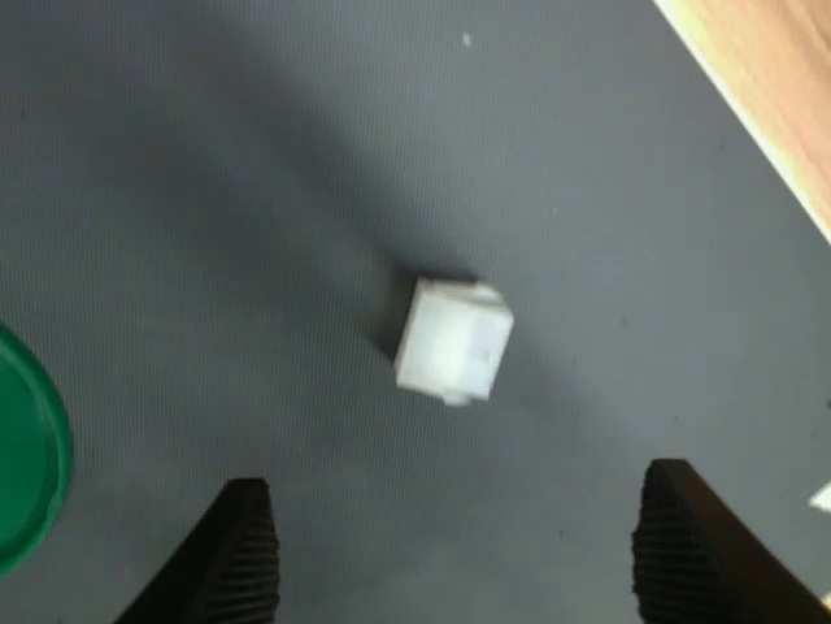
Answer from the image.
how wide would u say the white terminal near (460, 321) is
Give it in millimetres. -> 24 mm.
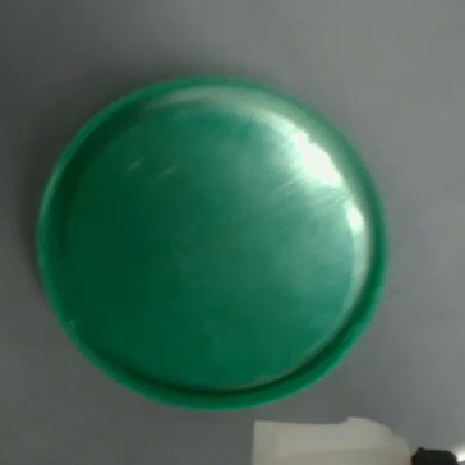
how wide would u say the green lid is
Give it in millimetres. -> 83 mm.
